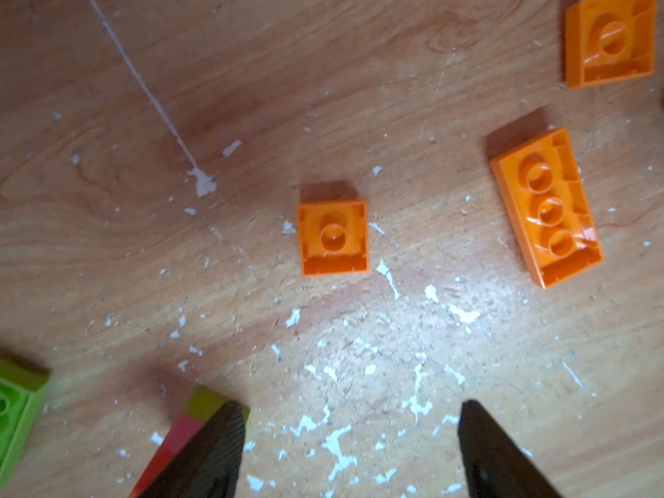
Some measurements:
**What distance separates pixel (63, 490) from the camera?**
around 19.4 cm

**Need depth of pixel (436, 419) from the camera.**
around 18.3 cm

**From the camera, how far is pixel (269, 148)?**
around 14.9 cm

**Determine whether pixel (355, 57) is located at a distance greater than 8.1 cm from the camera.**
yes

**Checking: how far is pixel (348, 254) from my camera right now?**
around 15.1 cm

